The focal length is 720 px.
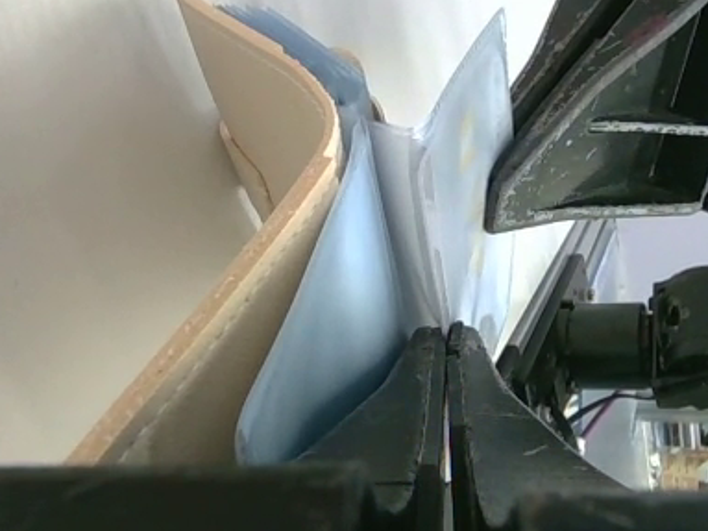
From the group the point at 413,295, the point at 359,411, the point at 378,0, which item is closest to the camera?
the point at 359,411

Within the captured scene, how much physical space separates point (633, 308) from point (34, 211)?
416mm

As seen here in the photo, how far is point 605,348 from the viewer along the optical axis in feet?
1.560

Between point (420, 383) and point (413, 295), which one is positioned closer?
point (420, 383)

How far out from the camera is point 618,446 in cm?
73.5

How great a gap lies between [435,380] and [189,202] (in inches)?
4.35

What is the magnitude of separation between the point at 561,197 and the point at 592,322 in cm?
33.5

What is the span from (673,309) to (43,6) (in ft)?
1.344

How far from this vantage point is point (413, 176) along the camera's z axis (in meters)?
0.125

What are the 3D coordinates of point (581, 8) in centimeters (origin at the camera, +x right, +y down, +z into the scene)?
(5.7, -6.5, 17.5)

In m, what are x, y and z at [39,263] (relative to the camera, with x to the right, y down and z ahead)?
(-0.066, 0.000, 0.160)

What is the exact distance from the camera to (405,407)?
9.9 cm

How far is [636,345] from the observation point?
46.6cm

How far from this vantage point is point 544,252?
524 millimetres

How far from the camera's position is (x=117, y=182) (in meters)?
0.179

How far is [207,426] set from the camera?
0.313ft

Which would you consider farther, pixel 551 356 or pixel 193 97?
pixel 551 356

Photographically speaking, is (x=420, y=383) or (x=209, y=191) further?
(x=209, y=191)

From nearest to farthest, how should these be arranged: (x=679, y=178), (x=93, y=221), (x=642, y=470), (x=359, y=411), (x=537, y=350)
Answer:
(x=359, y=411) → (x=93, y=221) → (x=679, y=178) → (x=537, y=350) → (x=642, y=470)

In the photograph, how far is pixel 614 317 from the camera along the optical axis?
1.583 feet

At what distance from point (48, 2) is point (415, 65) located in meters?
0.197

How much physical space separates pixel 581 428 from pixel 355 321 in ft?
1.615

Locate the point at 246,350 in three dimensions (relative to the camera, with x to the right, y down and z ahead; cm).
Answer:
(-1.4, 1.1, 10.0)
